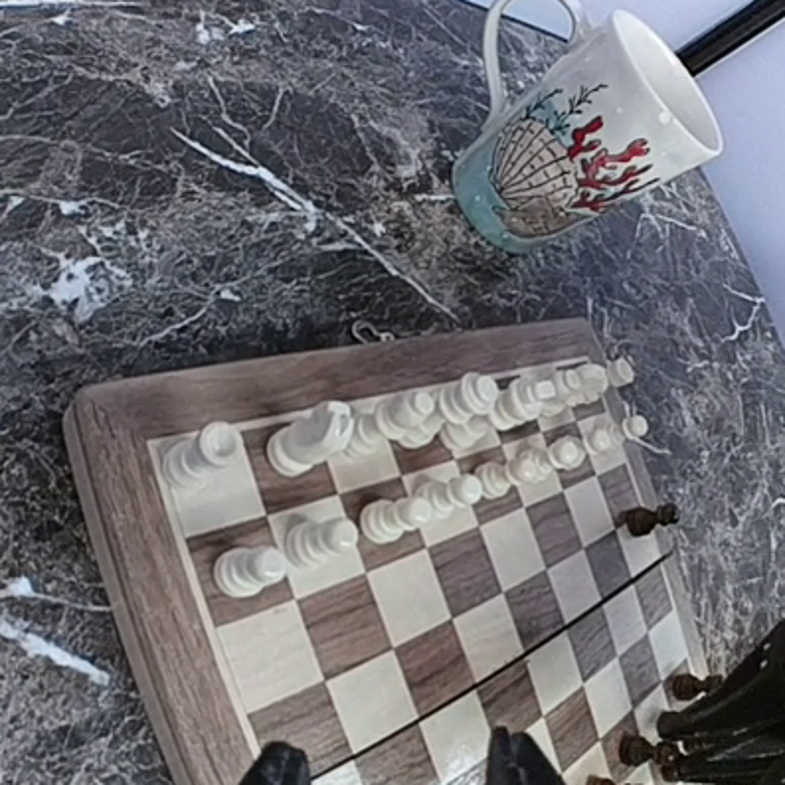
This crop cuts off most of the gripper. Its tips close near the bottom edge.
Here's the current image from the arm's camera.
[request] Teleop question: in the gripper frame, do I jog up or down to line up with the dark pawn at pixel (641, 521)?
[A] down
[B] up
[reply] A
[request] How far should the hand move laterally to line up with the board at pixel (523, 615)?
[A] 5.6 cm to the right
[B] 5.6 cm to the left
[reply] A
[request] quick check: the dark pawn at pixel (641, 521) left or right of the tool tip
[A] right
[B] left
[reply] A
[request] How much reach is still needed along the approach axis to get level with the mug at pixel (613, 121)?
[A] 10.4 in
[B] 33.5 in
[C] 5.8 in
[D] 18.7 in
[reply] A
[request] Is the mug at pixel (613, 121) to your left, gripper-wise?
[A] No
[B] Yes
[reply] A
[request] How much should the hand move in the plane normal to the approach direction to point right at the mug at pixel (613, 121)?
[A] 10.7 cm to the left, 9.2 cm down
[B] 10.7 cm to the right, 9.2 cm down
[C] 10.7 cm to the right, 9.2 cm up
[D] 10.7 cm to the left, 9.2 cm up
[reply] C
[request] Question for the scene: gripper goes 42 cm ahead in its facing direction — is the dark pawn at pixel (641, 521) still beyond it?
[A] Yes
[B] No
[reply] B
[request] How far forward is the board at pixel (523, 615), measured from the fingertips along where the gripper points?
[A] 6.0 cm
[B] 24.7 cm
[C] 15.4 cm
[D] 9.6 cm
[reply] C
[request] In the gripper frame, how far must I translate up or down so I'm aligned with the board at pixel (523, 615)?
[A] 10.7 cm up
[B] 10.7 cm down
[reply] B
